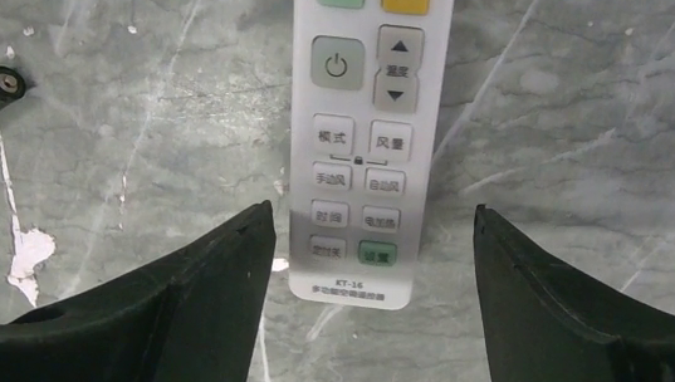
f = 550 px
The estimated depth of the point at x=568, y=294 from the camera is 0.083 m.
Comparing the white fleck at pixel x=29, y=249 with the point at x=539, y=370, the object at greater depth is the white fleck at pixel x=29, y=249.
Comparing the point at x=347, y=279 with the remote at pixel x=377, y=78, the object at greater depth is the point at x=347, y=279.
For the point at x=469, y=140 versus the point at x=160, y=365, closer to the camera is the point at x=160, y=365.
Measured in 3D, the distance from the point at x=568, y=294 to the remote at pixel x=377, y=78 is 0.064 m.
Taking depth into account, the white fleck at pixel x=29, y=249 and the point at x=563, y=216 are 0.171 m apart.
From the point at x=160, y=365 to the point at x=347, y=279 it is 0.078 m.
